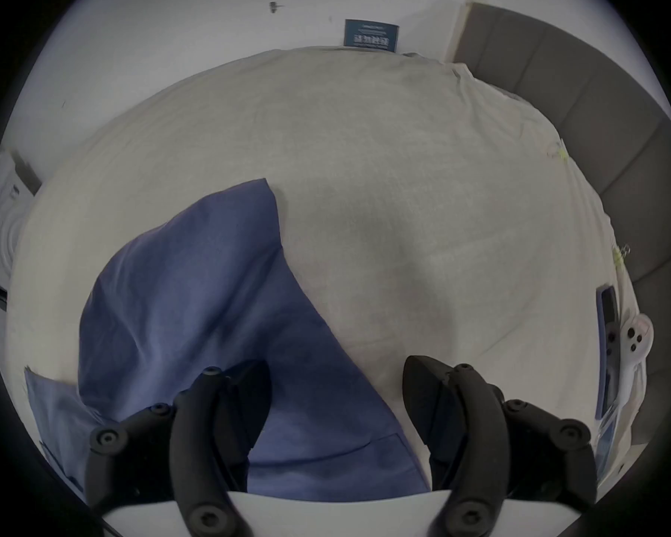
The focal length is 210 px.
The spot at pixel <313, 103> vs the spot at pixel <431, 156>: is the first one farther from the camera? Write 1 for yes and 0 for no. 1
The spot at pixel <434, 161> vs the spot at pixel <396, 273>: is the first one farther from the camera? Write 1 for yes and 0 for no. 1
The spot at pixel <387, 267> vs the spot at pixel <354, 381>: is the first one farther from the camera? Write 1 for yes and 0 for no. 1
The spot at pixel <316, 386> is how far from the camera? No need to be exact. roughly 10 centimeters
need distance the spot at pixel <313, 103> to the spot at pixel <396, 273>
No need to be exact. roughly 21 centimeters
